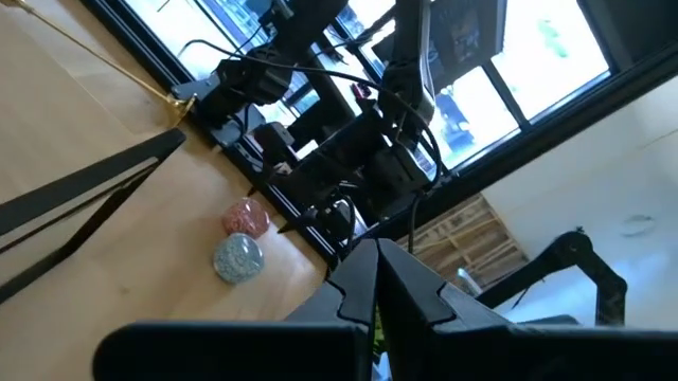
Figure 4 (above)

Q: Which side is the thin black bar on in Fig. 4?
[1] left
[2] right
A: [1] left
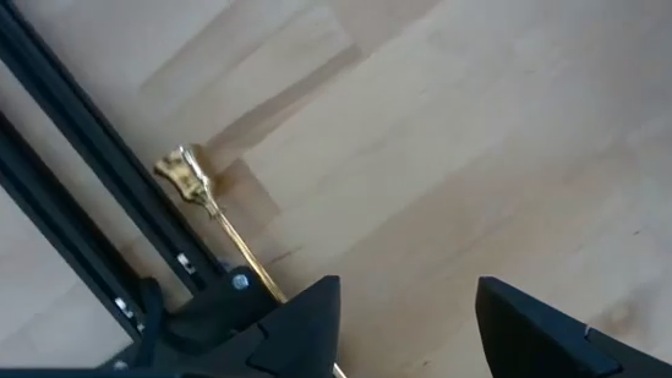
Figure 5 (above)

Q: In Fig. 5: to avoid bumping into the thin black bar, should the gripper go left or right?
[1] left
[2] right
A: [2] right
